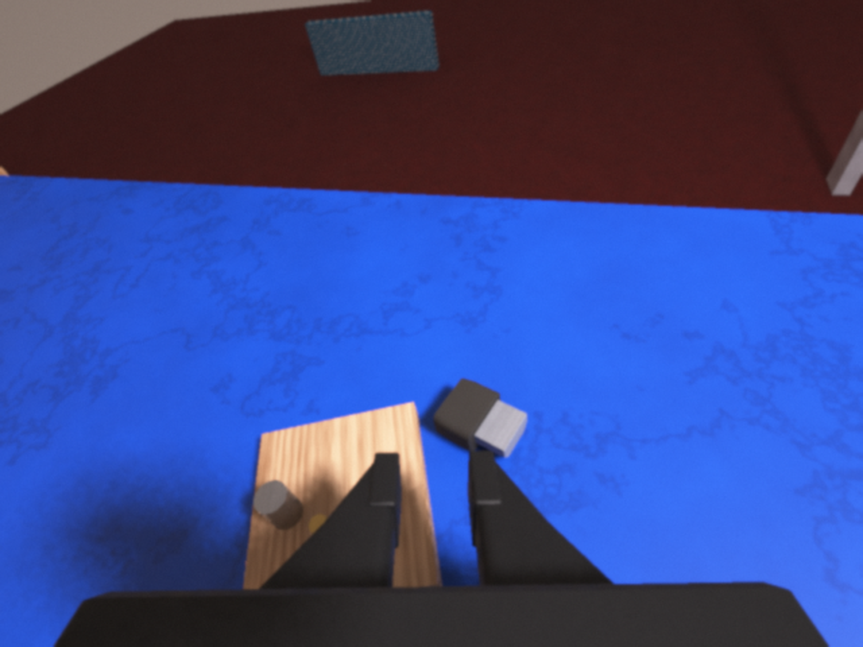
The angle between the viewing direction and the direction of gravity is 43 deg.
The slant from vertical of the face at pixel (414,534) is 90 deg.
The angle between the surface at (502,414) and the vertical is 90 deg.
